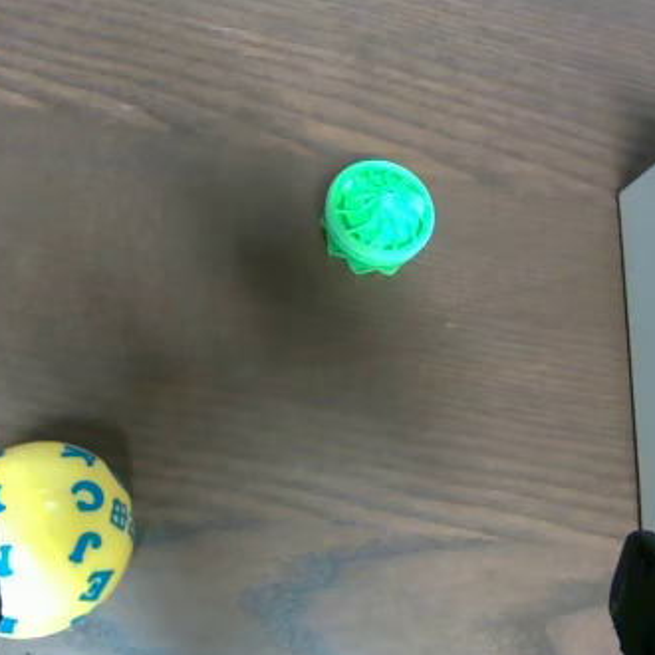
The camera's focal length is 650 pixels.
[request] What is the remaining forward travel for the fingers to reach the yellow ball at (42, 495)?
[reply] 9.1 centimeters.
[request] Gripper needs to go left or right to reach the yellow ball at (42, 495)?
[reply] Left.
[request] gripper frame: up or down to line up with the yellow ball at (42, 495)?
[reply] Down.
